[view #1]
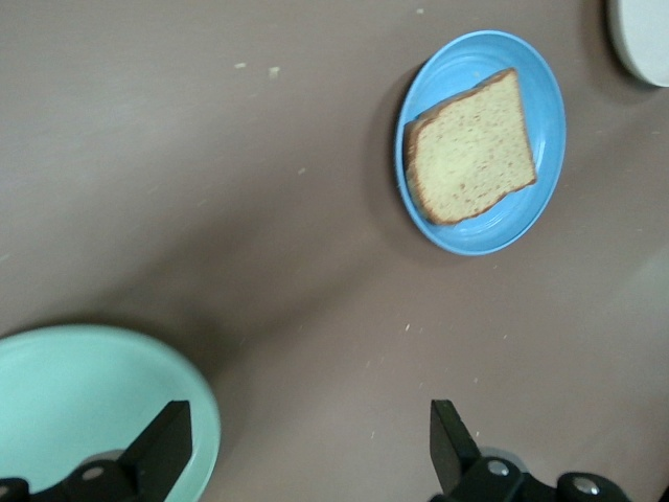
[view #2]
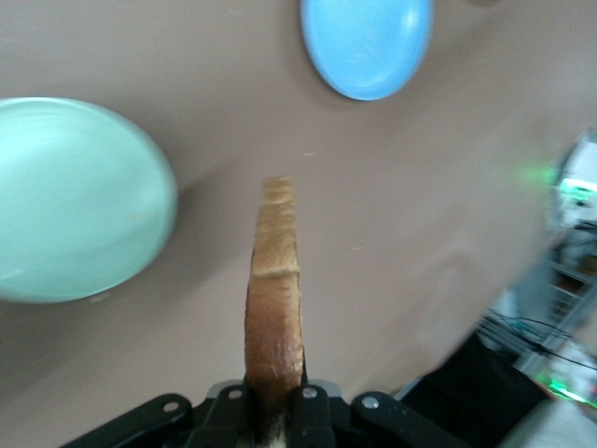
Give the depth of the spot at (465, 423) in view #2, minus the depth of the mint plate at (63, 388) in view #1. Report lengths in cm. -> 62.9 cm
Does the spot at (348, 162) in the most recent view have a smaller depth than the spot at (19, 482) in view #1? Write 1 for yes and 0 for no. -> 0
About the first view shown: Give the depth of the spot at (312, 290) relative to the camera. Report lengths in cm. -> 35.8 cm
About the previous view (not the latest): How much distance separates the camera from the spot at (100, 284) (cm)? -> 28.8 cm
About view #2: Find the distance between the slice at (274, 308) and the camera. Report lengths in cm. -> 12.4 cm
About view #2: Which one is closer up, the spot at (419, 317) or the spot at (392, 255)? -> the spot at (392, 255)
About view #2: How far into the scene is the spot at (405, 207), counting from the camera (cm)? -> 62.2 cm
